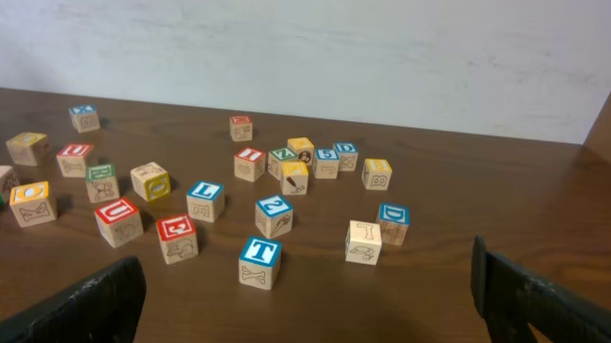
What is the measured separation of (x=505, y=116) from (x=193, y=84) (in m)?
0.596

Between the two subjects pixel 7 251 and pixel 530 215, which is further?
pixel 530 215

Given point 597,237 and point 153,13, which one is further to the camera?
point 153,13

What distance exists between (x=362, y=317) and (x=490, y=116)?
0.519 meters

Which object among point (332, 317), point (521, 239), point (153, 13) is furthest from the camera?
point (153, 13)

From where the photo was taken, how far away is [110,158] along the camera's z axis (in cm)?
43.5

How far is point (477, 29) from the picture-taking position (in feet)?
1.777

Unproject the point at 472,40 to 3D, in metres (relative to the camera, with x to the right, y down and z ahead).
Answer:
(0.286, -0.225, 0.551)

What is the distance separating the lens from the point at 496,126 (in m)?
0.636

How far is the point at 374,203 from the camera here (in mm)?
413

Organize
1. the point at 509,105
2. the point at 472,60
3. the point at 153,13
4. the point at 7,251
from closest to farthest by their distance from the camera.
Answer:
1. the point at 7,251
2. the point at 153,13
3. the point at 472,60
4. the point at 509,105

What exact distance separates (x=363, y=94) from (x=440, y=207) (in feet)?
0.887

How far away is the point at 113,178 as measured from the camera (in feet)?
1.159

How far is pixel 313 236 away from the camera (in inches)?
13.84

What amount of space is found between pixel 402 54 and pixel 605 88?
0.389 meters

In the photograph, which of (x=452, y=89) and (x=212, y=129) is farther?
(x=452, y=89)

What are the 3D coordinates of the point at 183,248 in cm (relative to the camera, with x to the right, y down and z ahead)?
(-11.2, 7.0, 29.8)

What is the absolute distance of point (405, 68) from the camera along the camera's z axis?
577 millimetres

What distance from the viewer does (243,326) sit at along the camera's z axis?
0.258m

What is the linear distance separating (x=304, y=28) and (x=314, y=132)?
0.576 ft

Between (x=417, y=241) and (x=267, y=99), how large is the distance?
0.379 m

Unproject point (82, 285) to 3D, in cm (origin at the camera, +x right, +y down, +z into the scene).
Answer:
(-5.0, 2.6, 7.3)

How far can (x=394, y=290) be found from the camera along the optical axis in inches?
11.91
